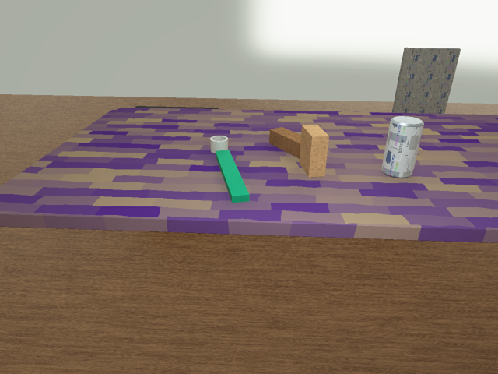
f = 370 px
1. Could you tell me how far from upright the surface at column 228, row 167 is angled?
90°
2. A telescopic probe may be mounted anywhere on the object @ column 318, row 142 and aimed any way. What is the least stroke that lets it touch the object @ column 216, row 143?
19 centimetres
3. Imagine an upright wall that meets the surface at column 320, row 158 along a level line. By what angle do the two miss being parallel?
0°
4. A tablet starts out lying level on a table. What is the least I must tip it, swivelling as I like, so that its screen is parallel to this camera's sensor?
63°
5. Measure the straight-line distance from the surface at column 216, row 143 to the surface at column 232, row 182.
20 centimetres
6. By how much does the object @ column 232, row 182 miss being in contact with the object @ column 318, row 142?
15 centimetres
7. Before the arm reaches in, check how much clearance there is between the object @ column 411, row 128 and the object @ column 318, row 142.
13 centimetres
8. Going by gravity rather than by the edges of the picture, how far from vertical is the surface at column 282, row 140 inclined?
1°
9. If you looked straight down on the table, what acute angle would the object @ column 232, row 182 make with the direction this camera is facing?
12°
